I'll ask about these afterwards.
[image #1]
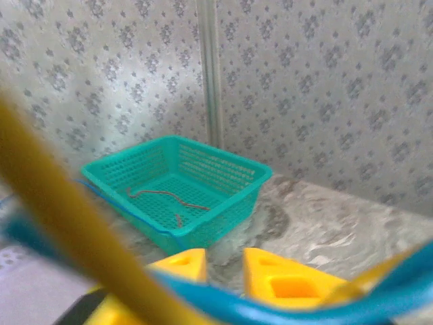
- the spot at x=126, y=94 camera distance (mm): 644
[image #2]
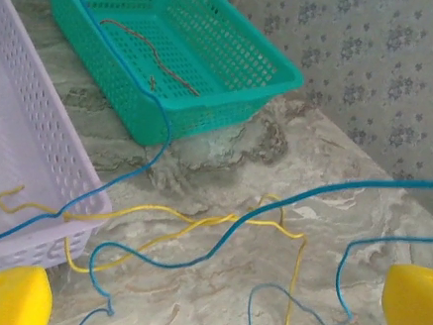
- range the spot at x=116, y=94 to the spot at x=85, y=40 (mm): 86
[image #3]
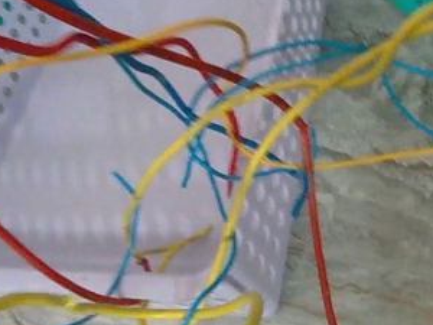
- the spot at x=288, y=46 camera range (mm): 305
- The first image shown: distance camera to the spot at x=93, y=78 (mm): 573
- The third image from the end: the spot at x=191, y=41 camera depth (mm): 756
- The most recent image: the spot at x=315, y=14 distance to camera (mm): 341
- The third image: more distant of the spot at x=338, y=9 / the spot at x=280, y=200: spot at x=338, y=9
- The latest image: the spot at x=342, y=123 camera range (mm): 322
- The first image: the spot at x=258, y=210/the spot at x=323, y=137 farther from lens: spot at x=323, y=137
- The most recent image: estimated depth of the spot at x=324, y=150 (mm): 318
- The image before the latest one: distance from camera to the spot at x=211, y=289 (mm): 390
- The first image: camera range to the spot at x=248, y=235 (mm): 510
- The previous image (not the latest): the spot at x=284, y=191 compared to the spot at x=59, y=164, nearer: spot at x=59, y=164
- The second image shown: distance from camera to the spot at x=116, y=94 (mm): 464
